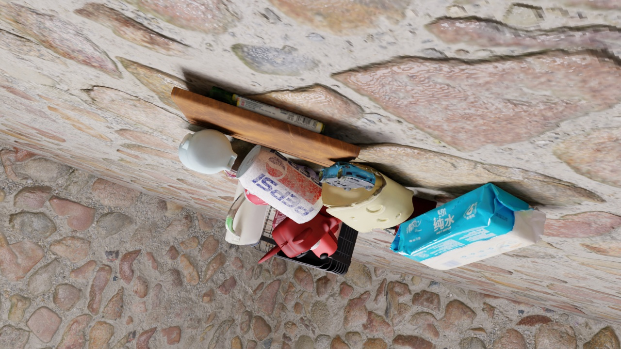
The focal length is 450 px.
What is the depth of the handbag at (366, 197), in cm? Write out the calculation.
Opposite edges: (321, 170), (407, 219)
Physical size ≈ 15.9 cm
Size in the image = sqrt((407 - 321)^2 + (219 - 170)^2) = 99 px
Depth = focal length * physical size / size in the image = 450 * 15.9 / 99 = 72.3 cm
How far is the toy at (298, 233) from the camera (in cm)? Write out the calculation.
Opposite edges: (259, 260), (334, 253)
Physical size ≈ 14.3 cm
Size in the image = sqrt((334 - 259)^2 + (260 - 253)^2) = 75 px
Depth = focal length * physical size / size in the image = 450 * 14.3 / 75 = 85.8 cm
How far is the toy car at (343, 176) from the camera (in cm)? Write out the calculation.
Opposite edges: (322, 169), (374, 185)
Physical size ≈ 7.2 cm
Size in the image = sqrt((374 - 322)^2 + (185 - 169)^2) = 54 px
Depth = focal length * physical size / size in the image = 450 * 7.2 / 54 = 60.0 cm
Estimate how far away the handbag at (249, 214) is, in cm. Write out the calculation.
Opposite edges: (244, 188), (226, 241)
Physical size ≈ 12.0 cm
Size in the image = sqrt((244 - 226)^2 + (241 - 188)^2) = 56 px
Depth = focal length * physical size / size in the image = 450 * 12.0 / 56 = 96.4 cm
